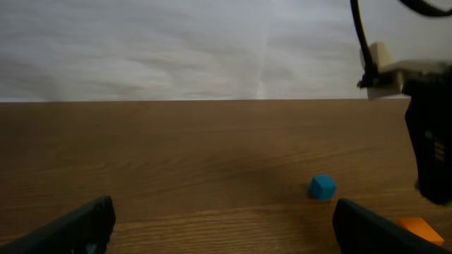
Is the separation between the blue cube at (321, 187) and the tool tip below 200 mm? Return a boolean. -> false
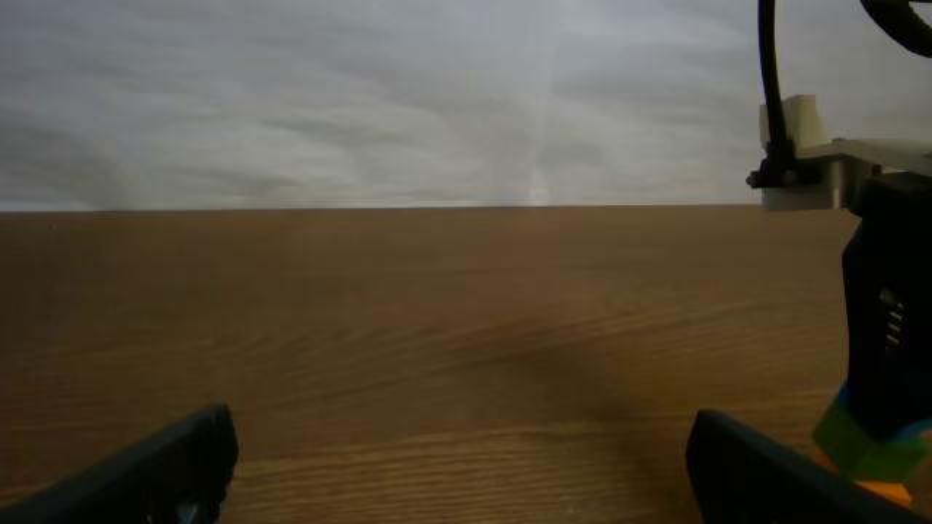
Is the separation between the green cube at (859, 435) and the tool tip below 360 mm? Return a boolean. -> true
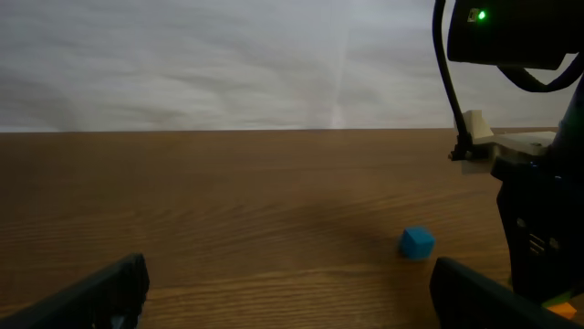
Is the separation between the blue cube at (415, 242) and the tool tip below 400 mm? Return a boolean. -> true
